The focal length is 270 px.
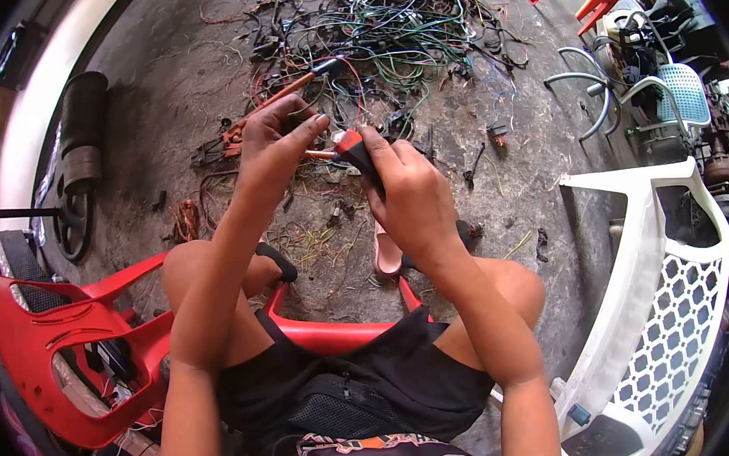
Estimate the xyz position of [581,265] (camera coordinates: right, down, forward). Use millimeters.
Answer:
(1044, 178, 945)

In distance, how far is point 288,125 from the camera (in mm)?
232

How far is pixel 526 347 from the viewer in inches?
9.07

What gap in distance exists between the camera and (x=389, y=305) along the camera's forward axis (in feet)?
2.77

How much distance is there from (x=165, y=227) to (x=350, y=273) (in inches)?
27.45

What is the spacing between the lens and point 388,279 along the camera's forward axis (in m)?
0.83

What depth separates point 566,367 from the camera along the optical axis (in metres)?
1.00

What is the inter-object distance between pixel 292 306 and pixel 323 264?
17.3 cm

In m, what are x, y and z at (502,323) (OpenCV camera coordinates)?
(0.142, 0.098, 0.234)

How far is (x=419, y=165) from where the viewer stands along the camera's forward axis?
23.0 centimetres

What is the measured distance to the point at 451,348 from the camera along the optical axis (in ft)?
1.07

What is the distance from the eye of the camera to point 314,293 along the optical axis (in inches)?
32.13

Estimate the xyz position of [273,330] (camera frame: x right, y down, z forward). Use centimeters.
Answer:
(-15.0, 17.0, 39.8)

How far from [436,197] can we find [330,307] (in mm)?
678

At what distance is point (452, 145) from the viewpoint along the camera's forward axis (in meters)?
0.85

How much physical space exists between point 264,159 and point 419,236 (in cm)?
15.3

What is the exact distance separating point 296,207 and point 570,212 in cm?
114.1

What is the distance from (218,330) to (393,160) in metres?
0.26
